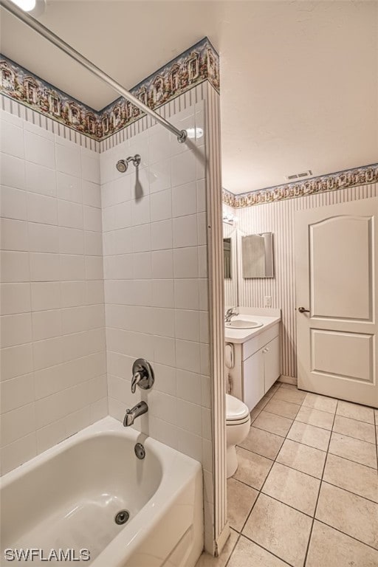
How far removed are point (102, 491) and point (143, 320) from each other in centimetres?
99

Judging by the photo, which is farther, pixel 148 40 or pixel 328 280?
pixel 328 280

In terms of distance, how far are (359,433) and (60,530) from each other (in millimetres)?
2199

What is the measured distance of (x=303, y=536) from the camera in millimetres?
1245

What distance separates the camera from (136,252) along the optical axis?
1.42 meters

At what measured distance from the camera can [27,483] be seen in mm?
1175

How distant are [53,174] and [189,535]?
1902 mm

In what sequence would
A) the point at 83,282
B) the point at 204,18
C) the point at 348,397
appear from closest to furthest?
the point at 204,18 → the point at 83,282 → the point at 348,397

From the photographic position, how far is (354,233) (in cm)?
236

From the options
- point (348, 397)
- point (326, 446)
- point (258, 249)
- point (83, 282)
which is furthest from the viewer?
point (258, 249)

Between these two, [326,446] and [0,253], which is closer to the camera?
[0,253]

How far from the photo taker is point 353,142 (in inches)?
78.8

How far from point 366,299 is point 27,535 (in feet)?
9.57

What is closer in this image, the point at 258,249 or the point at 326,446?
the point at 326,446

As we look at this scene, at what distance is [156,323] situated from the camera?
4.41 feet

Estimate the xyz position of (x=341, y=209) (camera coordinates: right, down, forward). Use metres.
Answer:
(1.50, -0.73, 2.40)

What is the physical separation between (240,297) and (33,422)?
247cm

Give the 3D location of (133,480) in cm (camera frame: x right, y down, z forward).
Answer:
(-30, 109, 135)

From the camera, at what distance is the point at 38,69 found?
1.25 metres

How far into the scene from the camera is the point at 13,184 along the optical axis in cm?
119

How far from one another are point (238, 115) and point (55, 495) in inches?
97.3

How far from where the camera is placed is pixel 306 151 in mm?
2119

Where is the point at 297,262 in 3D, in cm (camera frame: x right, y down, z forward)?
(119, -23, 267)
